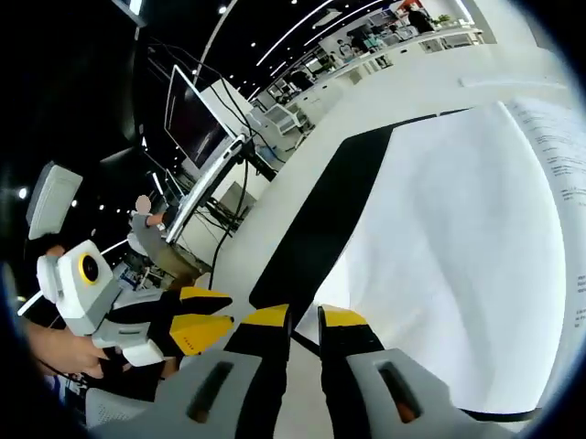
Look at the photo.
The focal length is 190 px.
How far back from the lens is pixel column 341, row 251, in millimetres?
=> 171 mm
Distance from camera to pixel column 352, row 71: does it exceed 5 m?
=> no
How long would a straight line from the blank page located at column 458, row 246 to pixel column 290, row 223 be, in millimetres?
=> 215 mm
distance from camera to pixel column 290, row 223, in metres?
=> 0.274 m
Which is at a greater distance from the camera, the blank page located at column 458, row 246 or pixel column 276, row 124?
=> pixel column 276, row 124
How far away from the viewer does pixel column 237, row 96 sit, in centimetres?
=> 362.1 cm
